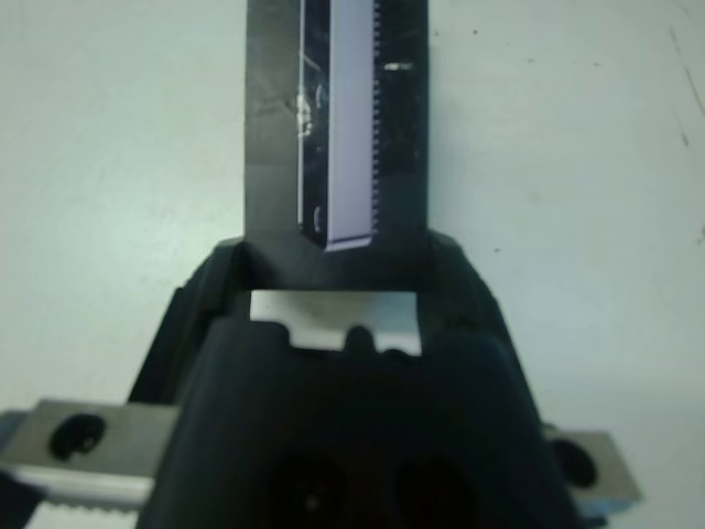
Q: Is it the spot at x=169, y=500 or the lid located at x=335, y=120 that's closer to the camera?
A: The spot at x=169, y=500
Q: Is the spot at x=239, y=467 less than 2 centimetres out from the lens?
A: Nope
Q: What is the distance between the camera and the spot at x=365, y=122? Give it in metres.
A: 0.096 metres
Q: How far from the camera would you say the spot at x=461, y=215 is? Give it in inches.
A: 5.6 inches
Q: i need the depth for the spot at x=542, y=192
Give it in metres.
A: 0.145 metres
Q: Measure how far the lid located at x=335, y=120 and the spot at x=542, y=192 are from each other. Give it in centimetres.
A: 10.5 centimetres
